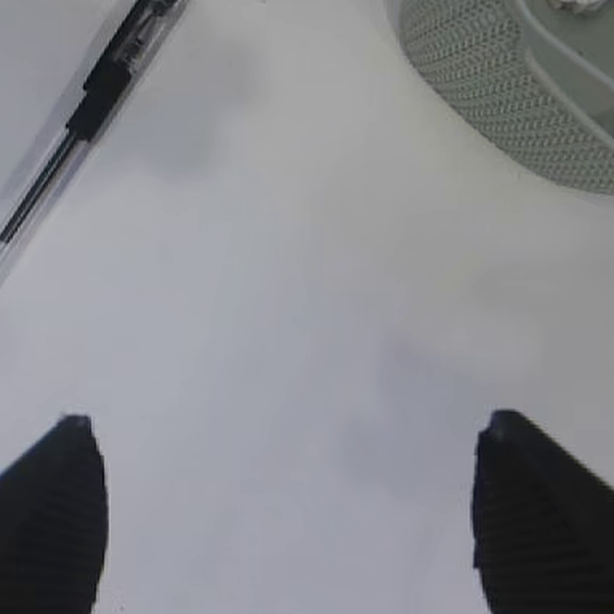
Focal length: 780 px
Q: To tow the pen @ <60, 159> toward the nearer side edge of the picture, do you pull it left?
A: yes
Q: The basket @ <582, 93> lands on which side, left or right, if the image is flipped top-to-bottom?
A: right
